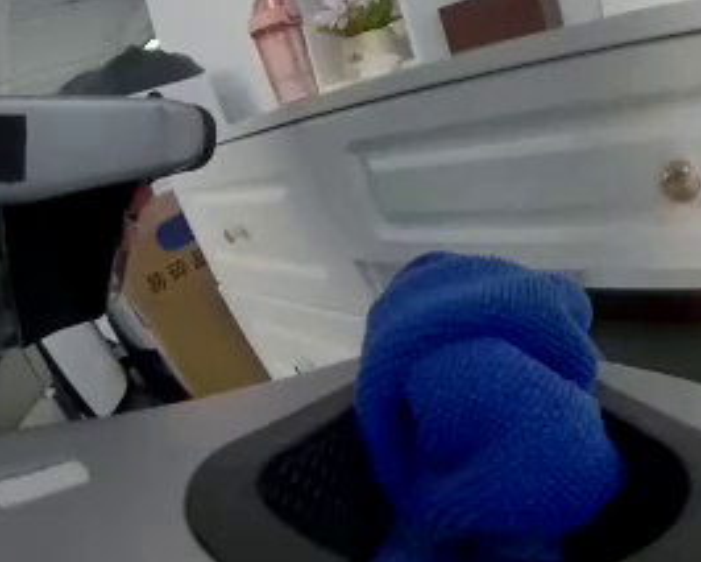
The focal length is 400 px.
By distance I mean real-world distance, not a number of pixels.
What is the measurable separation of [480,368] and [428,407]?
12mm

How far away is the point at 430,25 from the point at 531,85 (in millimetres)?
534

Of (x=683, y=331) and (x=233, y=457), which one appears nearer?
(x=233, y=457)

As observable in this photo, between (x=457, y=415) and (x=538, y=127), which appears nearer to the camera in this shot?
(x=457, y=415)

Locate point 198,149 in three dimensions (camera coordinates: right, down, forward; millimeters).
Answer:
(-58, -46, 147)

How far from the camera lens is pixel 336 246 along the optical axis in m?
0.415

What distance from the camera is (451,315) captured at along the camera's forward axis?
0.252 ft

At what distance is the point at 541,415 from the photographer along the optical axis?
0.065 metres

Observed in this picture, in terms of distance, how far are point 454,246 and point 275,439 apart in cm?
24.8

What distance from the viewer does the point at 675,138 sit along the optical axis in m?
0.151

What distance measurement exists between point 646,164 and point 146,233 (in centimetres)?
92.6

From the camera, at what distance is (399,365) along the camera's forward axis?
0.079 m

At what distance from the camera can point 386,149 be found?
0.296 meters

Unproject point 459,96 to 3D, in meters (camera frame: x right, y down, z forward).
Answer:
(0.065, -0.115, 0.225)

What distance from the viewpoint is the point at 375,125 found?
0.287 metres

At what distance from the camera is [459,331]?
7.6 centimetres

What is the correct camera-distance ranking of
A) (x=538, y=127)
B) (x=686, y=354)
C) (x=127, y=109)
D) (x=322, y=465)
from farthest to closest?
1. (x=686, y=354)
2. (x=538, y=127)
3. (x=127, y=109)
4. (x=322, y=465)

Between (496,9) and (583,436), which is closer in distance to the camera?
(583,436)

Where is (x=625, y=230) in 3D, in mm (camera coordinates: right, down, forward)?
(165, -22, 203)

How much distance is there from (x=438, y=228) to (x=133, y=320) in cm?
118.7

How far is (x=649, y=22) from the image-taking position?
125 mm

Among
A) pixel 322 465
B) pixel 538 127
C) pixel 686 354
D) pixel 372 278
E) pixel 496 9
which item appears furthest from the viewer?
pixel 686 354

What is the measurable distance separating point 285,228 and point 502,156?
0.942 ft
